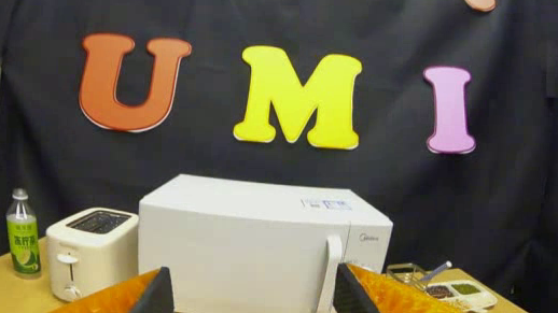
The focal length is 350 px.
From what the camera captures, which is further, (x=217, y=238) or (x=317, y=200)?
(x=317, y=200)

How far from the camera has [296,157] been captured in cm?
91.2

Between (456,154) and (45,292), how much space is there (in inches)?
43.04

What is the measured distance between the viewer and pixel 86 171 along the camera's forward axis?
81.7cm

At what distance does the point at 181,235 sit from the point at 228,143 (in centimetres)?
42.9

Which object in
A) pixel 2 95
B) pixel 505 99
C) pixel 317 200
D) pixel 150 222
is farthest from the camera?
pixel 505 99

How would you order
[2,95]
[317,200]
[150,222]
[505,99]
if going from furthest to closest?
[505,99]
[2,95]
[317,200]
[150,222]

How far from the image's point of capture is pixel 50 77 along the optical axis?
2.563 feet

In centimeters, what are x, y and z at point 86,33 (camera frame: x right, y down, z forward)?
(-54.0, -38.1, 80.0)

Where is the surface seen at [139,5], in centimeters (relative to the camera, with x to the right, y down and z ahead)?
(-39.4, -47.7, 82.7)

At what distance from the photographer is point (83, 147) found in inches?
32.00

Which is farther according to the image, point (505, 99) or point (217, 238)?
point (505, 99)

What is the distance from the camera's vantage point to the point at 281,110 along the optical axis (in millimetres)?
902

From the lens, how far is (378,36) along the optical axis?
0.922 metres

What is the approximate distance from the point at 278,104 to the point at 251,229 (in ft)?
1.605

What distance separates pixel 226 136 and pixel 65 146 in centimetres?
44.8

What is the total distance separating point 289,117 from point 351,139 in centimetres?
18.3

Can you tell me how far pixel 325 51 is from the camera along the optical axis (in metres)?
0.913

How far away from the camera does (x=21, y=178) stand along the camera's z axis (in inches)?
31.20

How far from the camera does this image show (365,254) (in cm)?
51.9

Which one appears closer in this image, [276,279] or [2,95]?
[276,279]

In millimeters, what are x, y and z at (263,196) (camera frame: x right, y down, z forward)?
(-30, 88, 660)

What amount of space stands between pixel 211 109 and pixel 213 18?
11.47 inches
